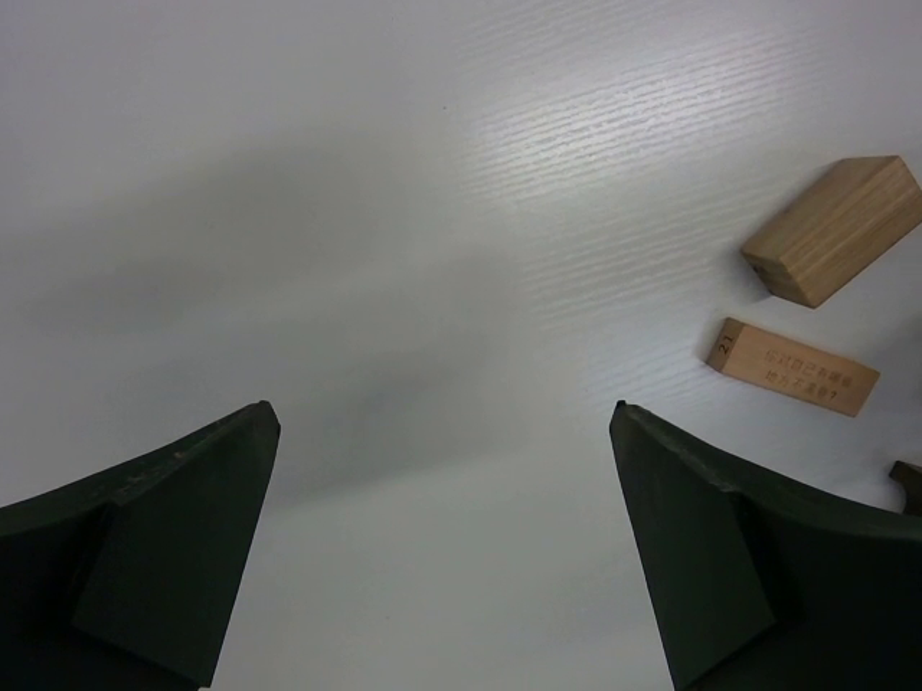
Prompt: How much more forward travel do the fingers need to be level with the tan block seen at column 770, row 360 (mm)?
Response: 75

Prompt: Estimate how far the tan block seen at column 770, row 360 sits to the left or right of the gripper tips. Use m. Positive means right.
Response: 0.144

